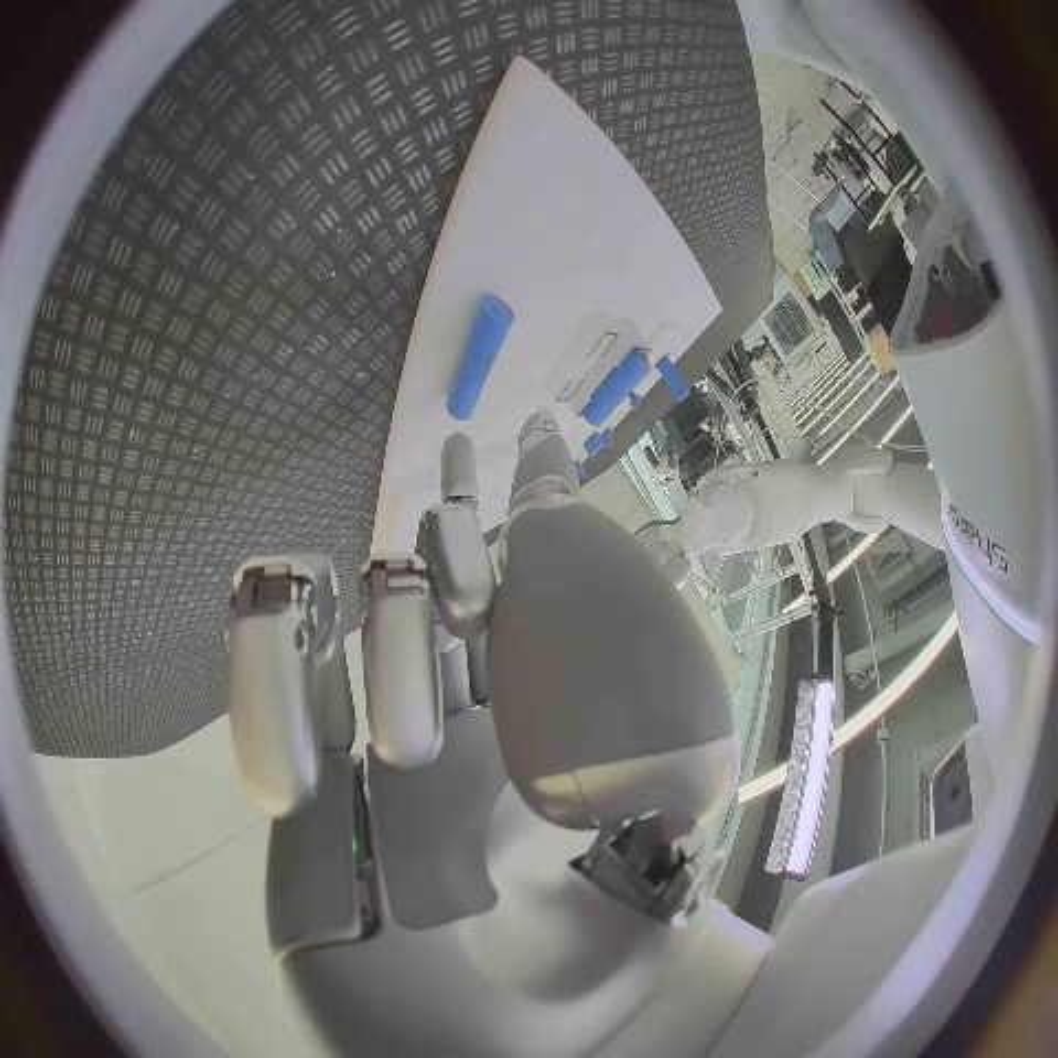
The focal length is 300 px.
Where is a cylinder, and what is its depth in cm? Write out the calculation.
Position in the image: (481, 355)
Edges: (458, 420), (499, 299)
Apparent size = √((499 - 458)² + (420 - 299)²) = 128 px
True size ≈ 5.0 cm
Depth = focal length · true size / apparent size = 300 · 5.0 / 128 = 11.7 cm
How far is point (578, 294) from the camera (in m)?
0.137
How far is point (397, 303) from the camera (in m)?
0.090
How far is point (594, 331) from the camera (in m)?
0.163
